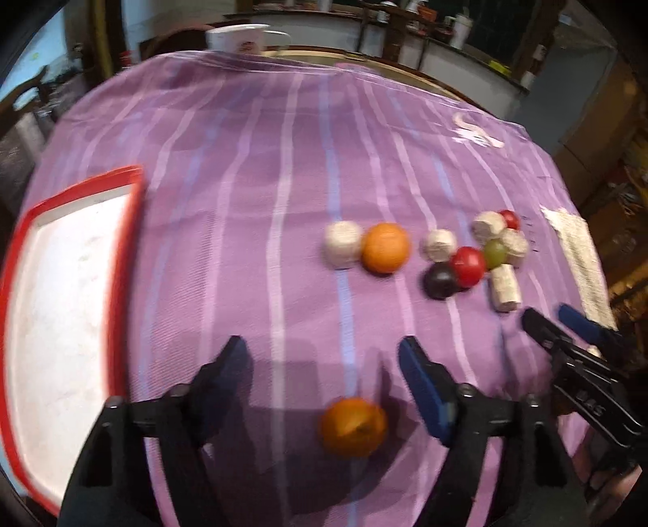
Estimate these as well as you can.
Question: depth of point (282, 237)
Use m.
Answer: 0.175 m

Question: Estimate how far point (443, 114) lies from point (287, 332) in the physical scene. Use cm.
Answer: 45.1 cm

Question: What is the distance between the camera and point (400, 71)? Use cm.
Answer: 55.2 cm

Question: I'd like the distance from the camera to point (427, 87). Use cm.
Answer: 44.0 cm

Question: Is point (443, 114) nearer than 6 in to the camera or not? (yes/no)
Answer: No

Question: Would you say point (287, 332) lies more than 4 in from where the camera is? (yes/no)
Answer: Yes

